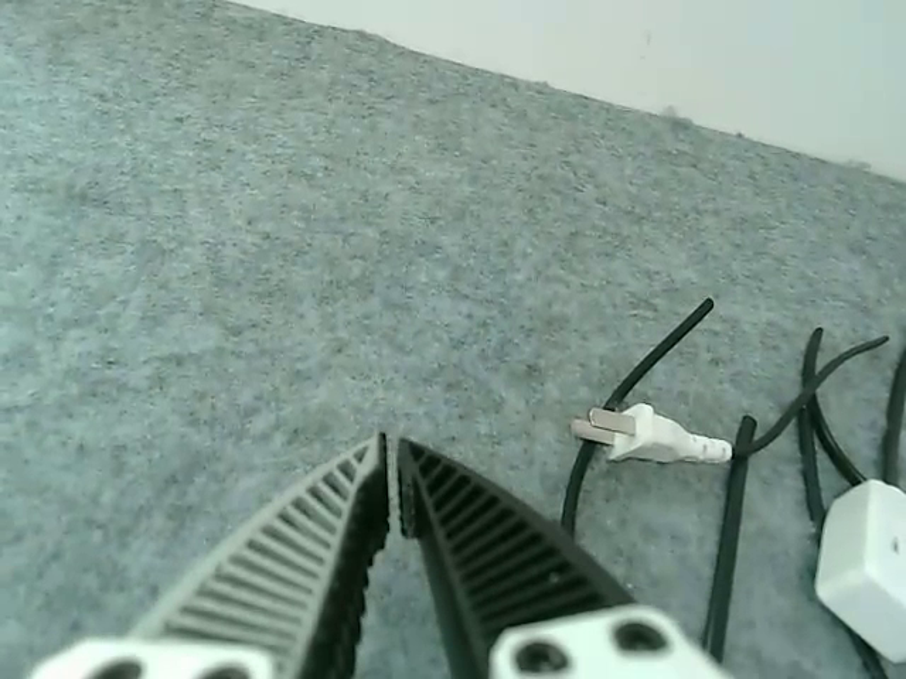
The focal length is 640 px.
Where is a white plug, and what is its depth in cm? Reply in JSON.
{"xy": [859, 580], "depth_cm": 17.9}
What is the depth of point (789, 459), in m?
0.24
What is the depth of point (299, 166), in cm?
29.3
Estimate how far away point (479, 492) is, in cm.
11.1
